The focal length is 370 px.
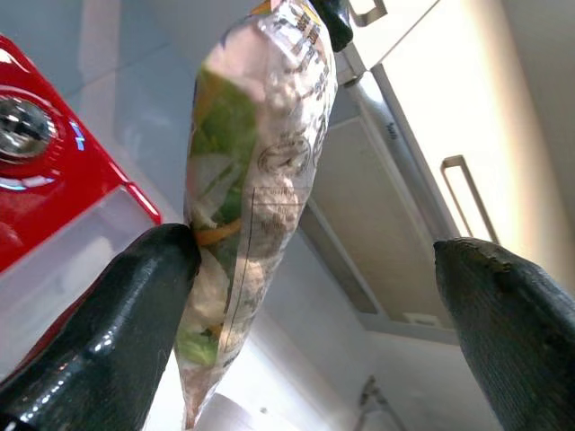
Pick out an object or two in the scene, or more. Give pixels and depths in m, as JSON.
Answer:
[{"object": "bag", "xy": [256, 198], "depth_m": 0.080}]

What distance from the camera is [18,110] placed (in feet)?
0.900

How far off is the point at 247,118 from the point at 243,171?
0.47 inches

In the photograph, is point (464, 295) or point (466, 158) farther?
point (466, 158)

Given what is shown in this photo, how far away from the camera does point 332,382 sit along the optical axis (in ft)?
2.555

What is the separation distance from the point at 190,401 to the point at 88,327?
3.67 inches

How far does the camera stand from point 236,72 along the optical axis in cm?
6.8

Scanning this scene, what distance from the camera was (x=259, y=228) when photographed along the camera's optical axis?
0.085 m

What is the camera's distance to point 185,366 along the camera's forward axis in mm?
119

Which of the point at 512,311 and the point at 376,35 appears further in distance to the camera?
the point at 376,35

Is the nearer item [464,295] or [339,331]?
[464,295]

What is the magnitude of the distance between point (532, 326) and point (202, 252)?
0.232 ft

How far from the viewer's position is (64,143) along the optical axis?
0.971 feet

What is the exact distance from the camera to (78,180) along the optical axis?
0.295m

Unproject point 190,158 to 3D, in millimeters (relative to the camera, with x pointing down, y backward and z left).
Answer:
(-12, -82, 22)

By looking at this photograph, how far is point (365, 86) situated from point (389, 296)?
0.478 meters

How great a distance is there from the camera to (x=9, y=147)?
0.264 metres

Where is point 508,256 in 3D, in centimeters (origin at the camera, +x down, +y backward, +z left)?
(0.9, -7.4, -4.6)
